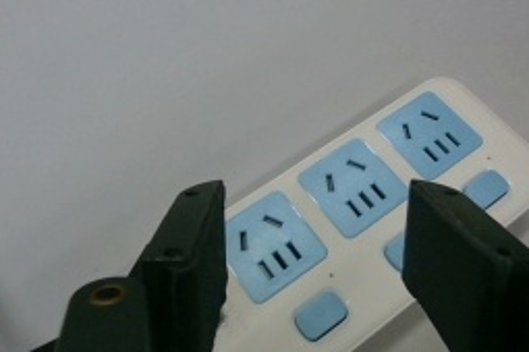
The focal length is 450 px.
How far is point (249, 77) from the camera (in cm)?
24.7
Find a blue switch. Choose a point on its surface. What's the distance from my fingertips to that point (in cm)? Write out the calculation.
Where the fingertips would meet: pixel (320, 210), depth ~ 11.2 cm
Blue switch: pixel (320, 313), depth ~ 16.1 cm
Forward = object depth - fingertip depth = 16.1 - 11.2 = 4.9 cm
Right of the fingertips ~ 0.5 cm
Down from the fingertips ~ 4.0 cm
Total distance = sqrt(forward**2 + right**2 + down**2) = sqrt(4.9**2 + 0.5**2 + 4.0**2) = 6.3 cm
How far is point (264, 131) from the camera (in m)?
0.231
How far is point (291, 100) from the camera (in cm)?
24.0
